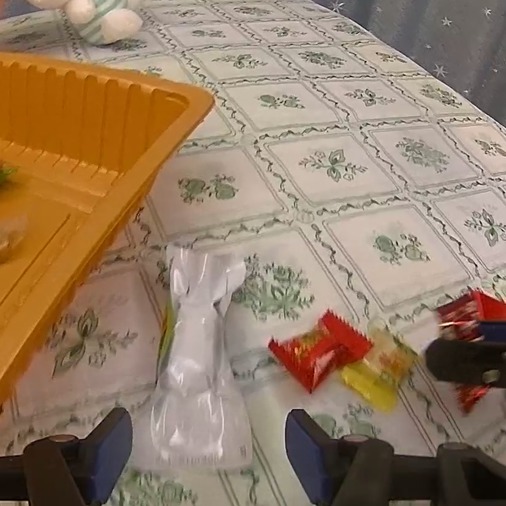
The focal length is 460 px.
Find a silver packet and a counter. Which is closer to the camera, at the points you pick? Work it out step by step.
Silver packet: at (201, 361), depth ≈ 19.8 cm
Counter: at (406, 195), depth ≈ 31.1 cm
Depths: 19.8 < 31.1
Closer to the camera: silver packet
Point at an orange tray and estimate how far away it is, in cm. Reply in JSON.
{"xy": [75, 103], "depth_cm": 27.1}
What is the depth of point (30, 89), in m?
0.273
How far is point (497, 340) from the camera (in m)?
0.173
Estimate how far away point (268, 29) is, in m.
0.482
